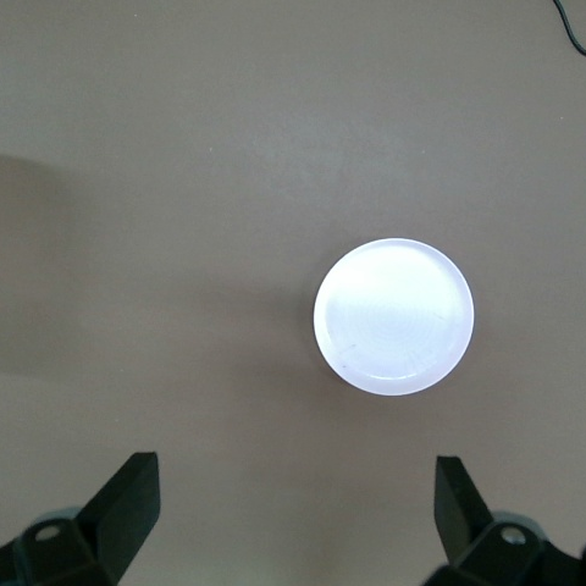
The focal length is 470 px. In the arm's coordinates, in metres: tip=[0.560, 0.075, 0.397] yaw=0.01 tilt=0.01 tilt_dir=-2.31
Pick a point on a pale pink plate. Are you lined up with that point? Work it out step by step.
Pale pink plate: at (393, 315)
Spot straight below the gripper: (322, 304)
Error right in the image ≈ 0.083 m
Error up in the image ≈ -0.015 m
Image right, in the arm's axes = (cos(yaw), sin(yaw)) = (cos(0.01), sin(0.01)) = (1.000, 0.010)
Image up, in the arm's axes = (-sin(yaw), cos(yaw)) = (-0.010, 1.000)
Move = error right × image right + error up × image up = 0.083 × (1.000, 0.010) + (-0.015) × (-0.010, 1.000) = (0.083, -0.014) m
New position = tip + move = (0.560, 0.075) + (0.083, -0.014) = (0.643, 0.061) m
Length of the move = √(0.083² + (-0.014)²) = 0.084 m
Lined up (within 0.02 m)? 0.084 ≥ 0.02, so no
